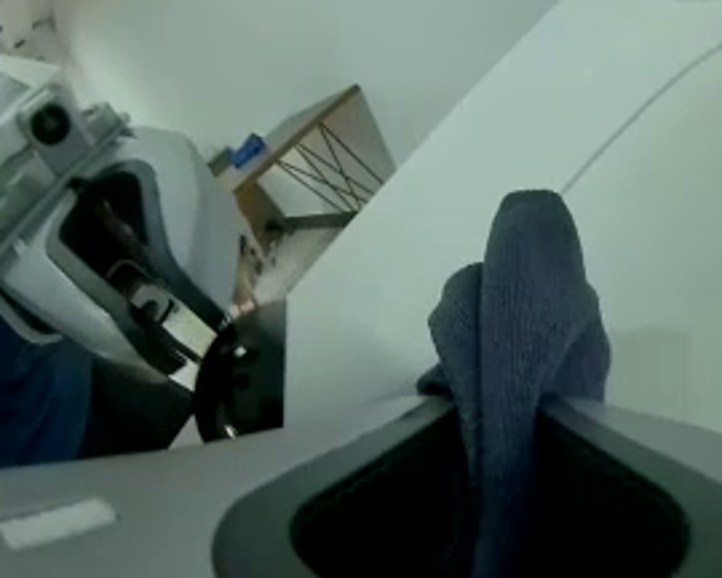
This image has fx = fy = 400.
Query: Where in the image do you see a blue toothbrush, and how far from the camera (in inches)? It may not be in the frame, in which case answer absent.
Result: absent
